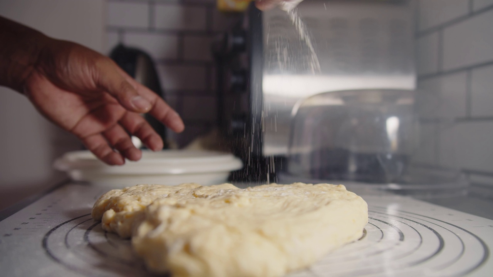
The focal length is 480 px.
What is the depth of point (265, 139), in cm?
67.3
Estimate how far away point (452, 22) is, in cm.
68.3
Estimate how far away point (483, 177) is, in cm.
62.9
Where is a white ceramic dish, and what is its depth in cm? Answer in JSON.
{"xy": [151, 168], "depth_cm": 58.8}
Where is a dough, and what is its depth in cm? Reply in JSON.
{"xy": [232, 226], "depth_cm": 34.1}
